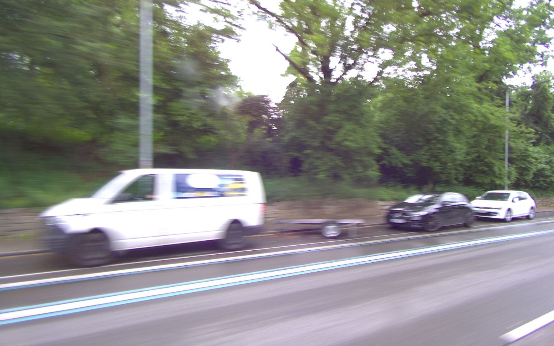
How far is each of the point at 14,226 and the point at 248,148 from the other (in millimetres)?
8993

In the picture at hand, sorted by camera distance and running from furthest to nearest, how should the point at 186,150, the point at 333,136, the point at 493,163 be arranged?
the point at 493,163, the point at 333,136, the point at 186,150

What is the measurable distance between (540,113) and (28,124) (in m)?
39.3

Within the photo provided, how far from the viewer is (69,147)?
42.9ft

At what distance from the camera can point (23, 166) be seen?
10.4 meters

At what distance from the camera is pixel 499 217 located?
1460cm

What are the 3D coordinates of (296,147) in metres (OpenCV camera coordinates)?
(0.96, -1.24, 15.34)

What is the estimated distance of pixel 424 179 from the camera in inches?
885

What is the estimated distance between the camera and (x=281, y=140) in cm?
1508

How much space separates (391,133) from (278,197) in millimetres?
10416

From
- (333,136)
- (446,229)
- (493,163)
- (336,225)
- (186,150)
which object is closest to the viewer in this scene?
(336,225)

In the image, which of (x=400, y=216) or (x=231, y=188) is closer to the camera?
(x=231, y=188)

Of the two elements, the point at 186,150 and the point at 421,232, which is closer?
the point at 421,232

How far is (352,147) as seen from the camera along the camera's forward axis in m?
14.4

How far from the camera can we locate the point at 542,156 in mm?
25992

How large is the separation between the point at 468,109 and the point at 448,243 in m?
13.6

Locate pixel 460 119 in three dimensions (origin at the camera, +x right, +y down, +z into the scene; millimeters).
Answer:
(10785, -2996, 18031)

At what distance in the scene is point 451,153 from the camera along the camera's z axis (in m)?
18.1

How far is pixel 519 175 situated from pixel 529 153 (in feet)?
6.69

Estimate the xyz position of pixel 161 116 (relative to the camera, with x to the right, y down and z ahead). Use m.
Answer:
(-4.57, -2.15, 12.32)

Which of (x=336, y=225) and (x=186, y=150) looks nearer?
(x=336, y=225)

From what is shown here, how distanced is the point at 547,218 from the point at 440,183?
706 centimetres

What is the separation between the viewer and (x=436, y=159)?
709 inches
